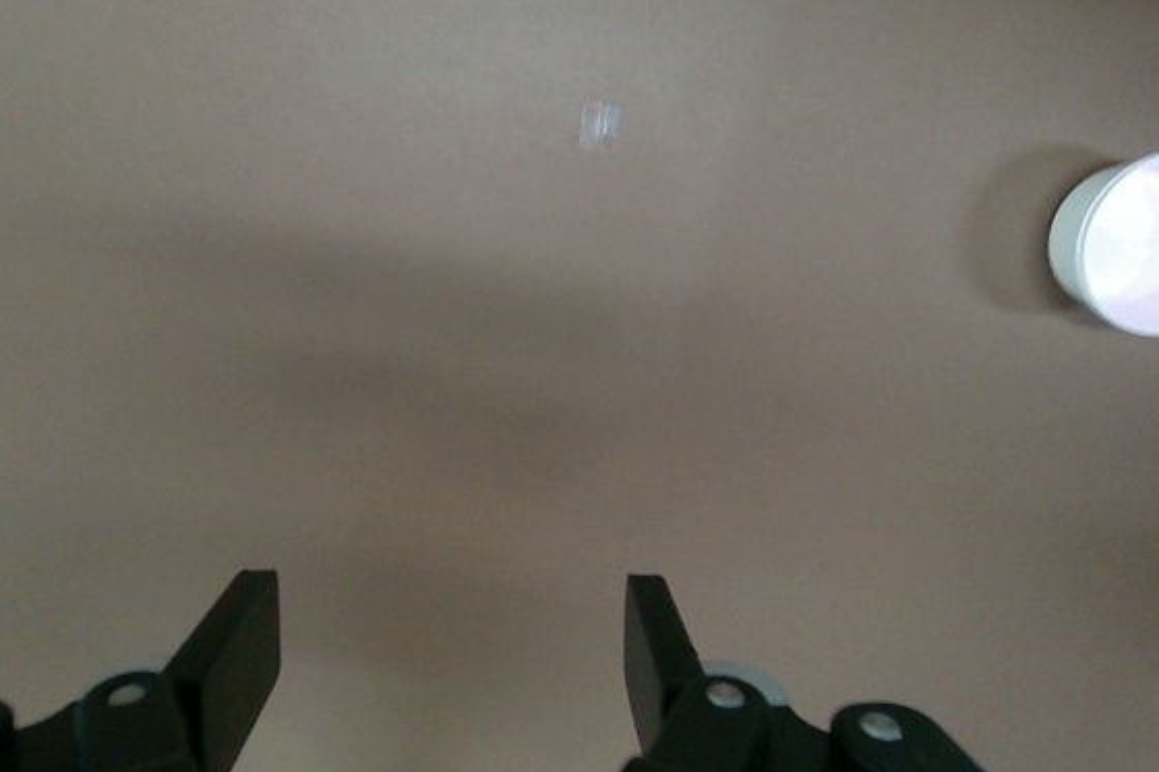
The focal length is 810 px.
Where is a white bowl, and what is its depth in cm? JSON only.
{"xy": [1106, 222], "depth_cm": 53.3}
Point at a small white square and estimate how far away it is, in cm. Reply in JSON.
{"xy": [601, 123], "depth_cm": 52.9}
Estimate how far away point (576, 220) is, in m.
0.54
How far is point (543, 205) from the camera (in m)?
0.54
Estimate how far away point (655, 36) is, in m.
0.52
